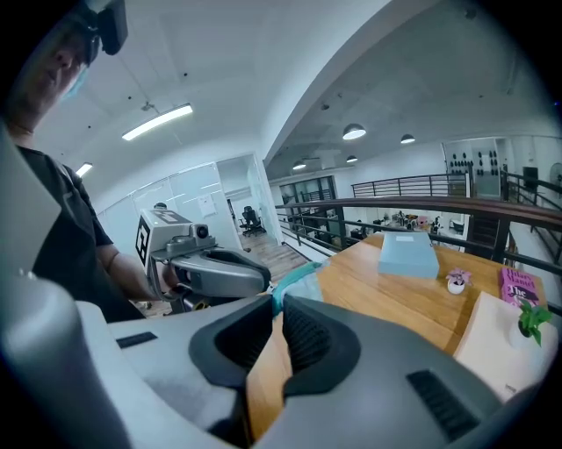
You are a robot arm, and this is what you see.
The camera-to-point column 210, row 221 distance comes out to 2.61 m.
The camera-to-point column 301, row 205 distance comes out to 2.04 m.
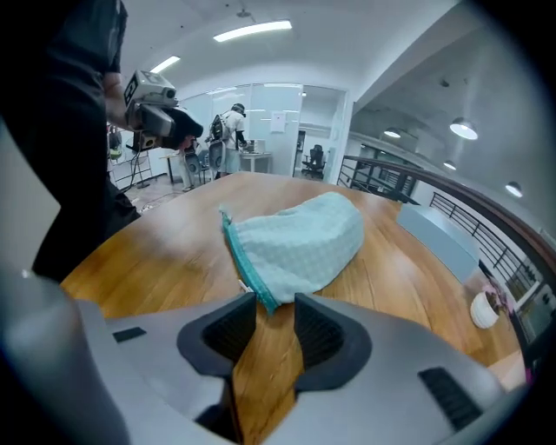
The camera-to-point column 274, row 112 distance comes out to 2.18 m.
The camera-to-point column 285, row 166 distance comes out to 2.77 m.
